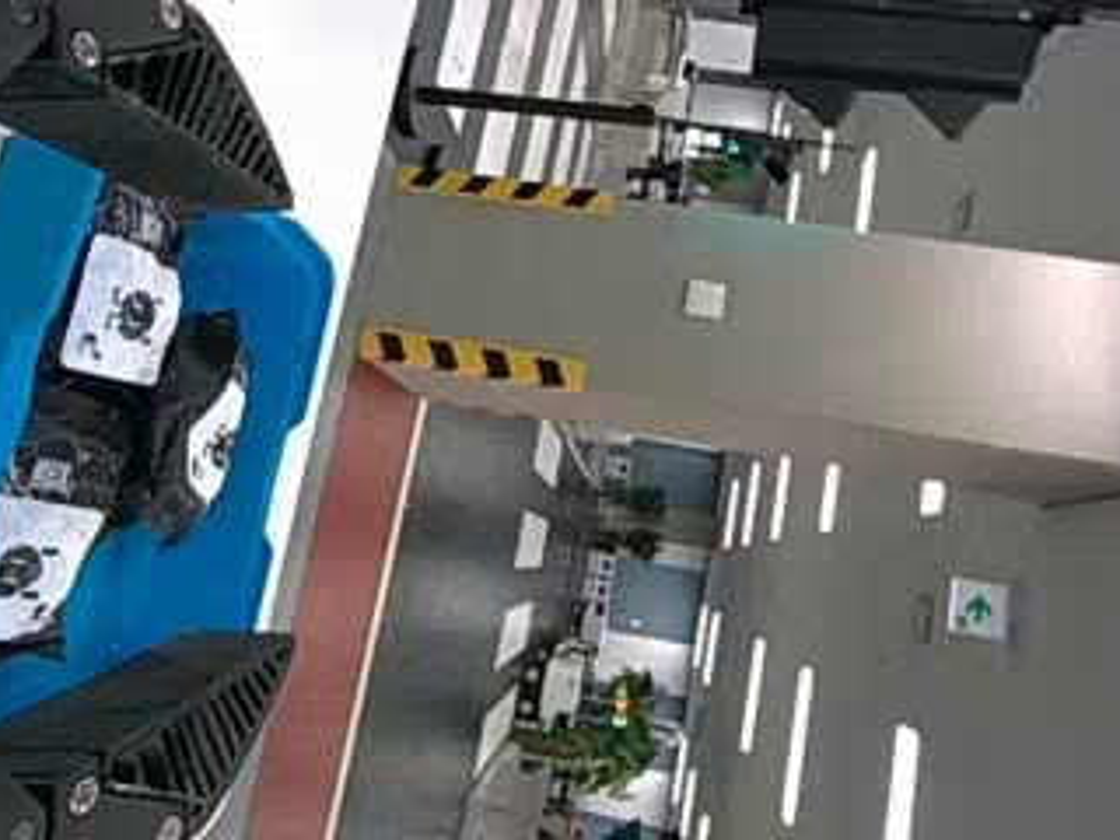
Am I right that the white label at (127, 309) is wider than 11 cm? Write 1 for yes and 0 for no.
0
